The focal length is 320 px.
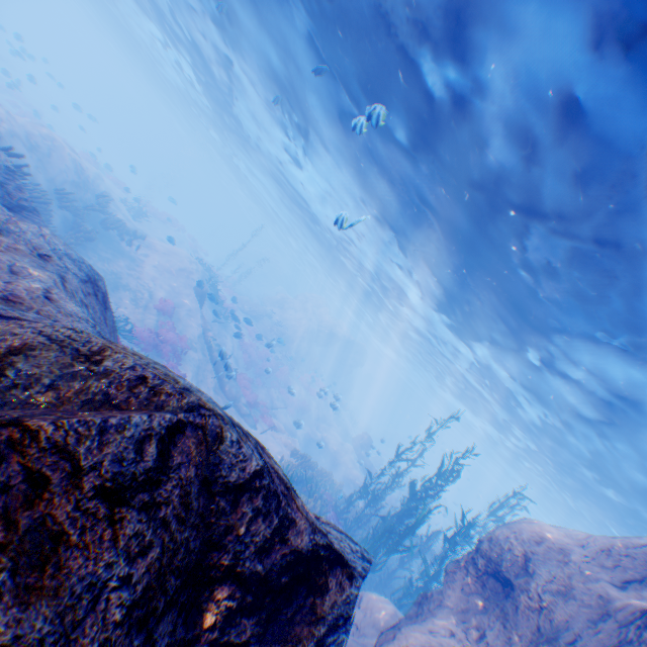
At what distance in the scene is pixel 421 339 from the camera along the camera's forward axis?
29.0 m

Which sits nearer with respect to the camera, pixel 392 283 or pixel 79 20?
pixel 392 283

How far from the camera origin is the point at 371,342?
65.5 m

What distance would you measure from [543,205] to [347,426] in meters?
33.2

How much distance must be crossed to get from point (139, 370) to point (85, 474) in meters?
0.75

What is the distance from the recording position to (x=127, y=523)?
1.49 metres

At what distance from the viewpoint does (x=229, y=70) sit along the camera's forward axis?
60.6ft

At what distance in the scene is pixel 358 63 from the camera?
9656 millimetres

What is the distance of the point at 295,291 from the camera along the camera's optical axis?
70.7 m

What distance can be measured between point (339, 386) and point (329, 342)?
9.56 meters

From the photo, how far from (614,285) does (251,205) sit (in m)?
59.5

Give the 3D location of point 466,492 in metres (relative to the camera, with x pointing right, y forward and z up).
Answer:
(26.96, 60.97, -31.91)

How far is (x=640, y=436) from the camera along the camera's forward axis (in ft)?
39.8

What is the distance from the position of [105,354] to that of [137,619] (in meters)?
1.44

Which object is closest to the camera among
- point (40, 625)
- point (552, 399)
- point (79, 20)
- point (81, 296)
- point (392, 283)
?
point (40, 625)

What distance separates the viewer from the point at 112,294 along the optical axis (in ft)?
51.6

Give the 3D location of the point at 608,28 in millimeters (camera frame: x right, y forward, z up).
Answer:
(4258, 4840, 4409)

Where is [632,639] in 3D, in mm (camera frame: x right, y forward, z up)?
(4207, 4406, -4303)

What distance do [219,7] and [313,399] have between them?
3013 centimetres

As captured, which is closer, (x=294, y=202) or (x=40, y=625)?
(x=40, y=625)

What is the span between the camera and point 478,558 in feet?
24.0

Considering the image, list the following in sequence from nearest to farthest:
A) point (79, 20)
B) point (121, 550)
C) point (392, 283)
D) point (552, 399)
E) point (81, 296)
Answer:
point (121, 550), point (81, 296), point (552, 399), point (392, 283), point (79, 20)

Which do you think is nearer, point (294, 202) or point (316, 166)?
point (316, 166)
